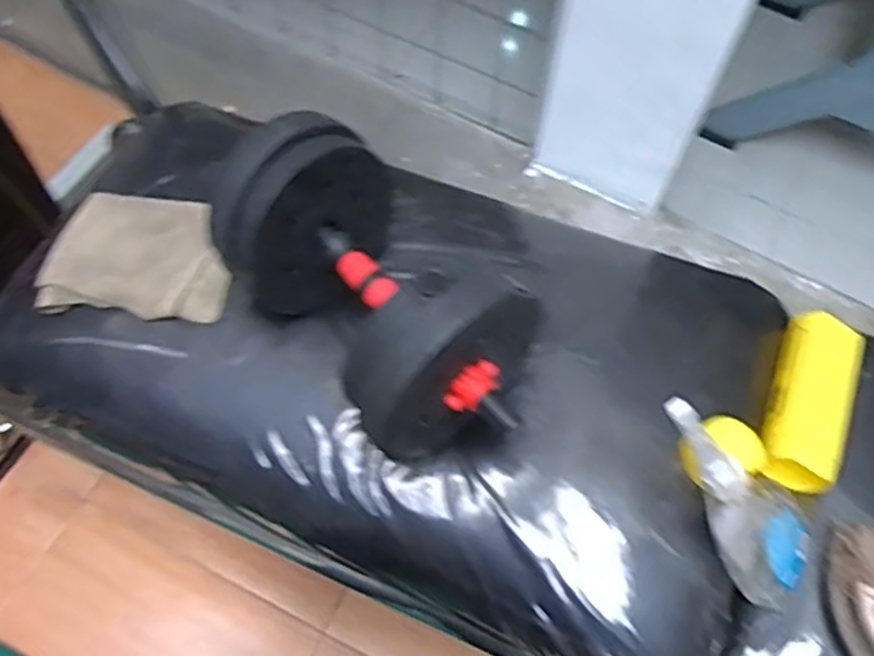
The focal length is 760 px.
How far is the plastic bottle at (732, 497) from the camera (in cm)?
68.2
